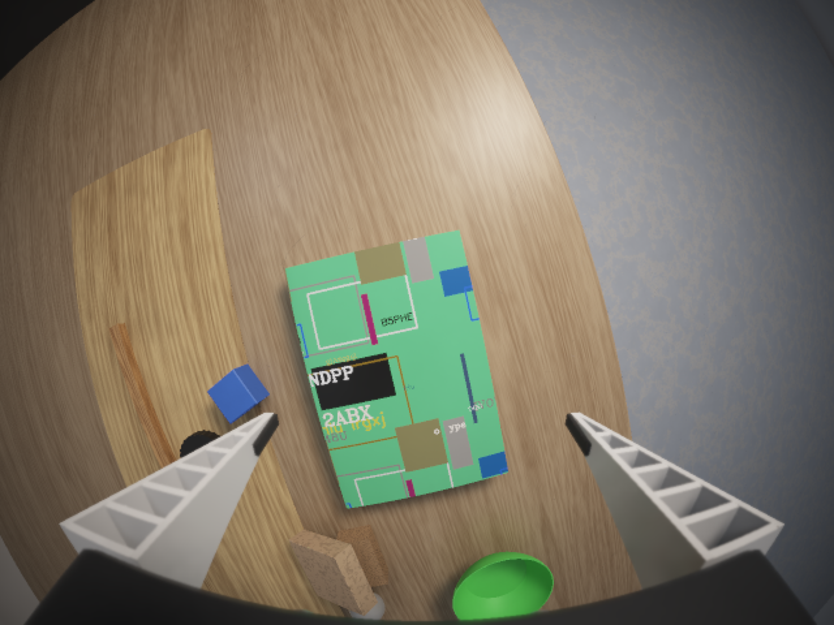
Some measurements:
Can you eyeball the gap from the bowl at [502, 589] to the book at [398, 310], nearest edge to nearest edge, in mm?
90

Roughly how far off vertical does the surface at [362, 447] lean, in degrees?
90

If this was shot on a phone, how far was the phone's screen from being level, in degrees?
3

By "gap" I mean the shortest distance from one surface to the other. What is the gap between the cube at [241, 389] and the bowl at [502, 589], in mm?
256

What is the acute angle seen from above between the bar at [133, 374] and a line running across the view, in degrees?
69

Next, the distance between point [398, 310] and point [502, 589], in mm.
335

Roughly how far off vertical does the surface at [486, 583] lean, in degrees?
90

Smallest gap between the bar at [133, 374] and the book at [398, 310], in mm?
173

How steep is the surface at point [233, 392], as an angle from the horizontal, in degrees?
0

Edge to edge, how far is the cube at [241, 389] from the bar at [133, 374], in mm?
96

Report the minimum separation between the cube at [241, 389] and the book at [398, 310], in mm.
48

